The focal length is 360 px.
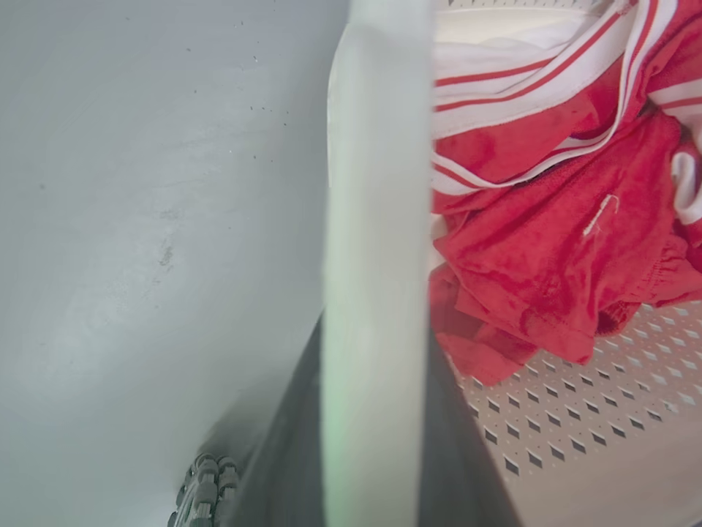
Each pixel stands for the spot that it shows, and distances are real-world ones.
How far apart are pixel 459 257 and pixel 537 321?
57 mm

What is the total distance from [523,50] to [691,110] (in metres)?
0.093

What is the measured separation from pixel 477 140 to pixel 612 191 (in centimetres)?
8.0

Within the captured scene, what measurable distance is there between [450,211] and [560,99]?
0.281ft

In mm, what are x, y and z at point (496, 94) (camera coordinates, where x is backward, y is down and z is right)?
(-186, -92, 79)

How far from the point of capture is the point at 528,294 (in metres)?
0.199

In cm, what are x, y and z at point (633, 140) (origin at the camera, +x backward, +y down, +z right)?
(-18.2, -6.9, 15.7)

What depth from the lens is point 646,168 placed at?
0.179 metres

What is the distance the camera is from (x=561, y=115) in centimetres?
18.3

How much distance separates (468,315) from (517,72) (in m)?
0.142

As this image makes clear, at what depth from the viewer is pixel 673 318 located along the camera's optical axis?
0.764 ft

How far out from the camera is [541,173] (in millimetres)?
190

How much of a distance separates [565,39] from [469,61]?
5.8cm

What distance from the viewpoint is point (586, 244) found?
0.187 metres

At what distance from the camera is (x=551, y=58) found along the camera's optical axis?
0.607 ft

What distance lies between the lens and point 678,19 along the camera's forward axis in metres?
0.158

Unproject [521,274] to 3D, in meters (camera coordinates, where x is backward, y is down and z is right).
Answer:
(-0.198, 0.007, 0.097)

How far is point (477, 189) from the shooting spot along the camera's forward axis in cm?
19.4
